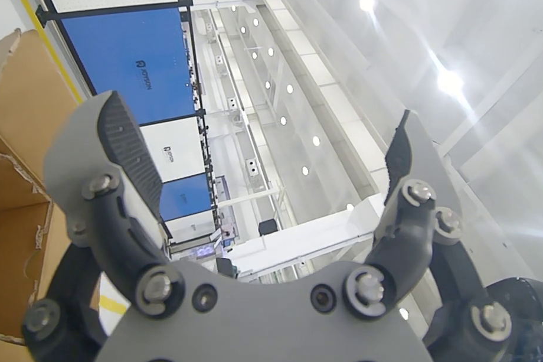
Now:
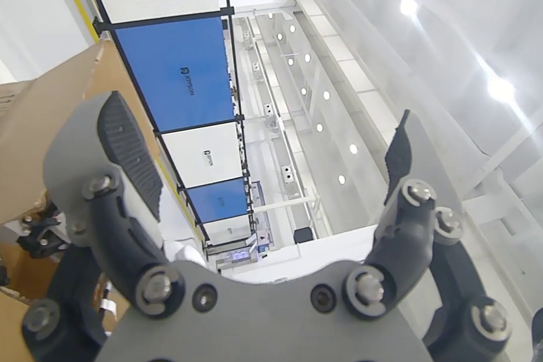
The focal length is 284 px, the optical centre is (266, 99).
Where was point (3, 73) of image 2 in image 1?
out of view
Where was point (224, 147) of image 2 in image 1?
[185, 143]
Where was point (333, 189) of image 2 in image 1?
[296, 181]
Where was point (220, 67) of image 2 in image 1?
[180, 60]
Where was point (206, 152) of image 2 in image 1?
[166, 148]
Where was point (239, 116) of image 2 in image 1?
[201, 111]
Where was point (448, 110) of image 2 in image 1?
[402, 102]
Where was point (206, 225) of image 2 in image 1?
[169, 223]
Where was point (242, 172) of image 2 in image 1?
[205, 167]
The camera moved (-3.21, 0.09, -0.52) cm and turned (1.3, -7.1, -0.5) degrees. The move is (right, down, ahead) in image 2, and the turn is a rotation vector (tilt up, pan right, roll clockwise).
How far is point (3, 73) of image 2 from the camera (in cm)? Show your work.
Same point in image 1: out of view, so can't triangulate
Depth by eye: about 51.0 cm
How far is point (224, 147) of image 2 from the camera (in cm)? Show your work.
Same point in image 1: (185, 143)
Lens distortion: small
Without the rotation = (185, 143) rotated by (-1.3, 7.1, 0.5) degrees = (221, 148)
Disparity in x = 221 - 224 = -3 px, too small to triangulate
Depth by eye: about 386.0 cm
